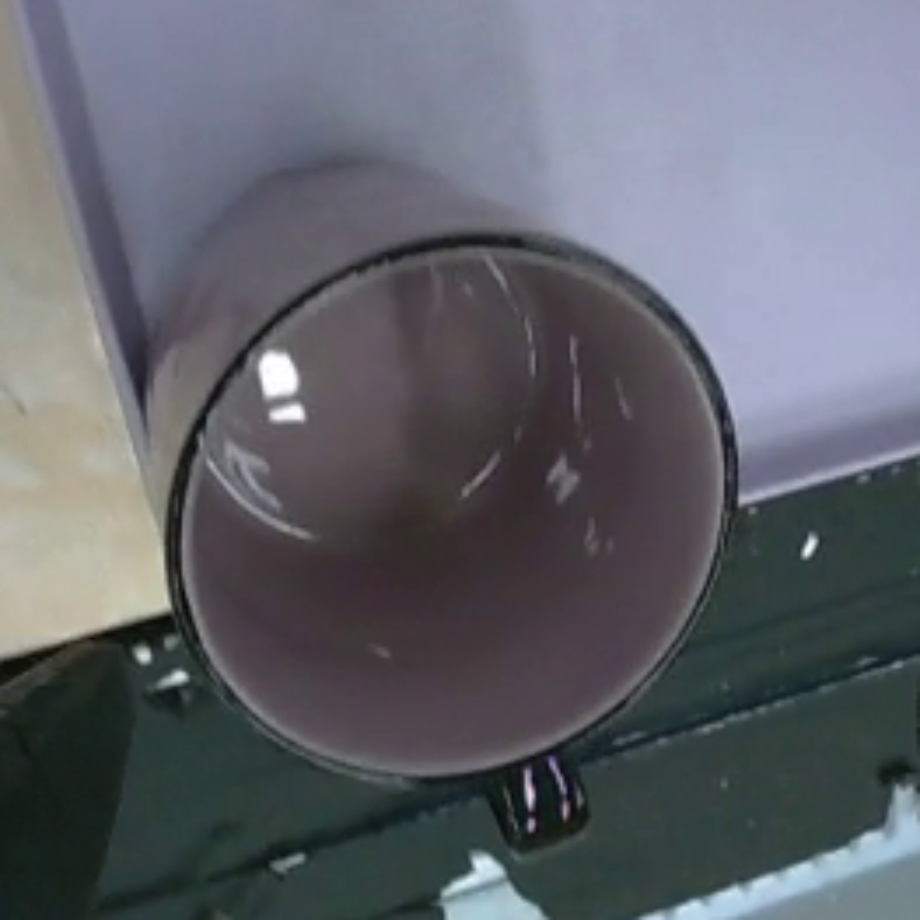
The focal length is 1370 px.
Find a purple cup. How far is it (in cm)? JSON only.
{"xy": [442, 466], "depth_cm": 28.3}
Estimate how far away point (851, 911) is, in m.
0.381
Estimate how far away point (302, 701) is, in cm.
22.0
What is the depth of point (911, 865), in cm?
38.2
